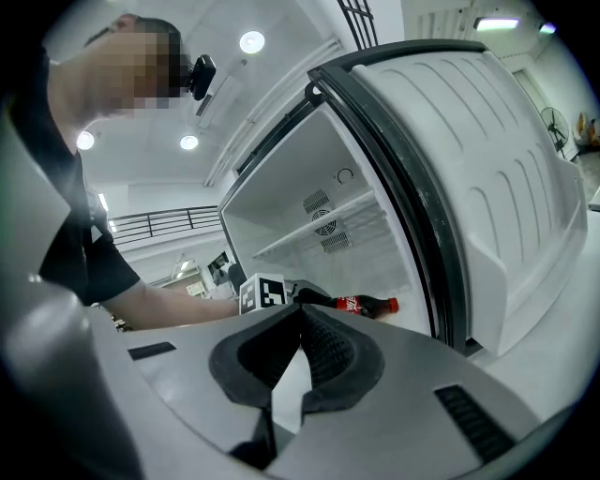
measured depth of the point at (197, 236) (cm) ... 374.1
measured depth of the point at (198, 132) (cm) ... 286.1
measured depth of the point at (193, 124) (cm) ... 256.4
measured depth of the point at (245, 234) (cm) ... 42.5
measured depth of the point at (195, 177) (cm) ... 410.4
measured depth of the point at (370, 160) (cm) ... 16.3
